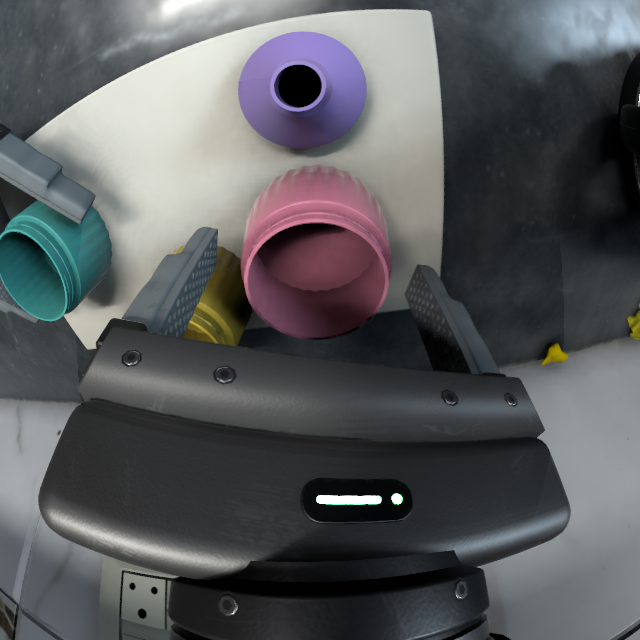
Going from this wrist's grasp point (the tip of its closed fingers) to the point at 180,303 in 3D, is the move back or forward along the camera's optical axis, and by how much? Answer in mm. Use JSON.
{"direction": "back", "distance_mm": 54}

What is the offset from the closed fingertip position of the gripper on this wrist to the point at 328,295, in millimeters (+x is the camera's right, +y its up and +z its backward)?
(6, -14, -37)

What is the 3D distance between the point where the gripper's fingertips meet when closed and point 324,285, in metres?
0.043

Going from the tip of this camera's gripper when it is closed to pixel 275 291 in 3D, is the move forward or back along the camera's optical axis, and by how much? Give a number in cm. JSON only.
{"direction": "forward", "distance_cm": 2.2}

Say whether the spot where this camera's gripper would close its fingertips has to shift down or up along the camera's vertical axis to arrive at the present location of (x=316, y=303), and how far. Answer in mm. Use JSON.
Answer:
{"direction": "down", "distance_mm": 19}

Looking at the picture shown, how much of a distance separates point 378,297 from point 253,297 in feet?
0.190

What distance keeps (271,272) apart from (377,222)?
3.08 inches

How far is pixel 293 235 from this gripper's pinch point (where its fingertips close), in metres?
0.031

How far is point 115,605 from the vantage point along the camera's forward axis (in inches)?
5.31

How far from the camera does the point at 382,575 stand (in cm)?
3.1

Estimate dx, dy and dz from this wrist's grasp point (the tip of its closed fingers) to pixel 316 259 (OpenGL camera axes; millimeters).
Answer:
(-1, 7, -30)

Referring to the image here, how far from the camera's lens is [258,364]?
6.3cm

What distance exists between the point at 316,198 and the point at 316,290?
80 millimetres

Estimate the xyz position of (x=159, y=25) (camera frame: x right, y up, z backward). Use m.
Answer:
(-0.090, 0.165, -0.100)

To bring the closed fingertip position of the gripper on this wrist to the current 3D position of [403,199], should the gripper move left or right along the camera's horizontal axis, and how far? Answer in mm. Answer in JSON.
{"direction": "right", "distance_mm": 51}

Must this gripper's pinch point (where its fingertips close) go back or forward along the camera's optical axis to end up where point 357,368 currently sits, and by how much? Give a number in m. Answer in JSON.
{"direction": "back", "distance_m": 0.082}

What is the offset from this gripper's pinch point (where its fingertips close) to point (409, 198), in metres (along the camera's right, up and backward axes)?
(0.054, 0.044, -0.020)

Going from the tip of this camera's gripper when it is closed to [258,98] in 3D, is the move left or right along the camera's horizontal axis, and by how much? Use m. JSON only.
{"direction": "left", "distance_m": 0.026}

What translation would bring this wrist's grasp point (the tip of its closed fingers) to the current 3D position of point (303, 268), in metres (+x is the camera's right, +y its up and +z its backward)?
(-0.009, 0.002, -0.034)

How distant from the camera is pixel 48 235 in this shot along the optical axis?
12.9 centimetres
